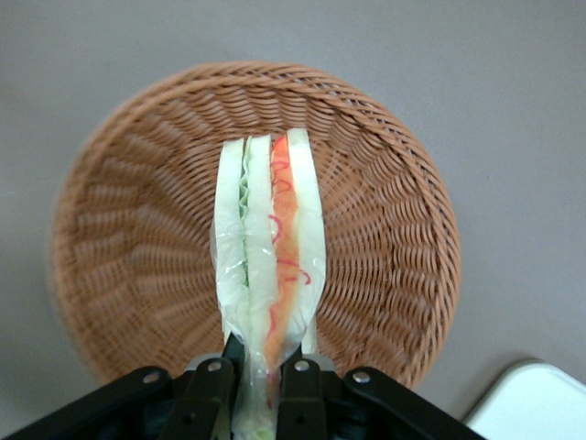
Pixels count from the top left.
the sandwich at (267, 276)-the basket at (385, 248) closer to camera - the sandwich
